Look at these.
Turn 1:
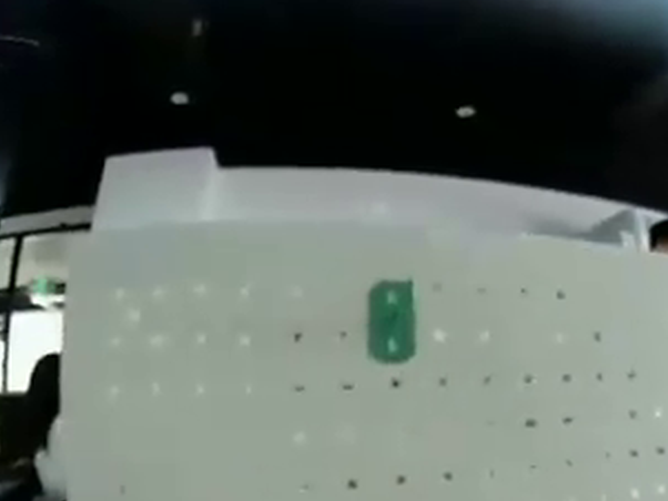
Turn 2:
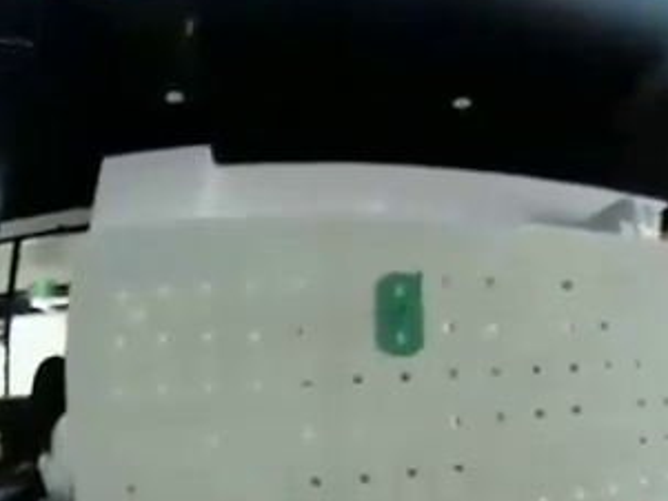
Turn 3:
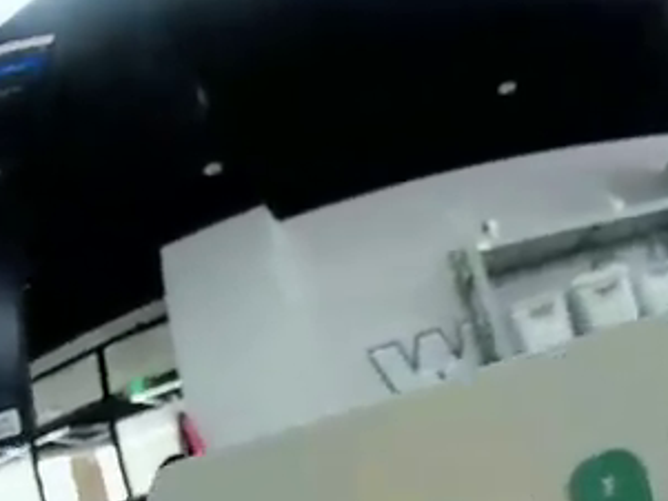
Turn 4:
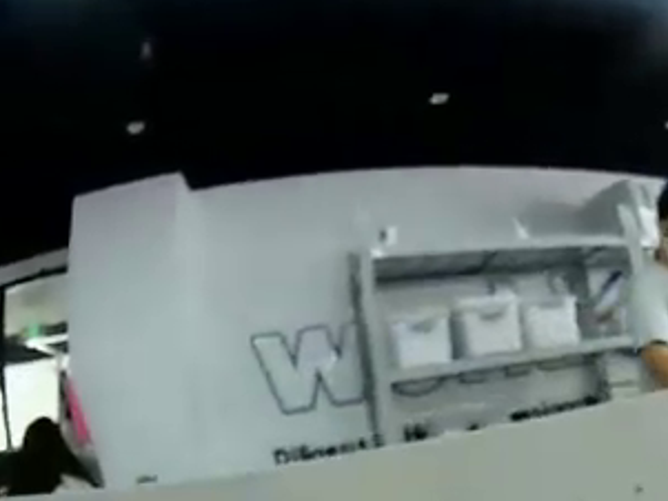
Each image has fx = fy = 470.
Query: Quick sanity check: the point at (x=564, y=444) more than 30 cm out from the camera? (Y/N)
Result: N
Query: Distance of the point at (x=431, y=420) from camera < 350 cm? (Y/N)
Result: Y
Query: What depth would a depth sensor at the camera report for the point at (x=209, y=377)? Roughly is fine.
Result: About 250 cm
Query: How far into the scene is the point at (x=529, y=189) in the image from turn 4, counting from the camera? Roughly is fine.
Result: About 289 cm
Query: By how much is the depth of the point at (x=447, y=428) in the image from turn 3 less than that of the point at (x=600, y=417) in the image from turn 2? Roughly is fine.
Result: 12 cm
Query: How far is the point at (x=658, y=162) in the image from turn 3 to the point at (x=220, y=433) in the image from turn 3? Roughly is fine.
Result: About 318 cm
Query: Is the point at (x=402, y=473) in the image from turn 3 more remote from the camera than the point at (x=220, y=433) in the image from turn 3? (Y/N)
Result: N
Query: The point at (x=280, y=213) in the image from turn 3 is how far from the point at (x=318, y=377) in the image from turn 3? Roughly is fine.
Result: About 104 cm
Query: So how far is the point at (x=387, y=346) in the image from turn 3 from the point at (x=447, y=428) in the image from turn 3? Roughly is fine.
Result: About 249 cm
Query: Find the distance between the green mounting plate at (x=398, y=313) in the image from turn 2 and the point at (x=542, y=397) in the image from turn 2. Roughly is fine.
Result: About 10 cm
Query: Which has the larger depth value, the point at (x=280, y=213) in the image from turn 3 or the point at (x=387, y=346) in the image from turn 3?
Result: The point at (x=280, y=213) in the image from turn 3
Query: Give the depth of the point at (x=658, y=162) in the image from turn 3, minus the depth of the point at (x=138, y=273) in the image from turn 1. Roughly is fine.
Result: 232 cm
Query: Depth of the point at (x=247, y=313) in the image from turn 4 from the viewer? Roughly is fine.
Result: About 262 cm
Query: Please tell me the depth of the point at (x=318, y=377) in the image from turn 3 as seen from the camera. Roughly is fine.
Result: About 254 cm
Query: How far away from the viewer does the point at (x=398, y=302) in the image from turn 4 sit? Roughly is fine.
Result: About 256 cm
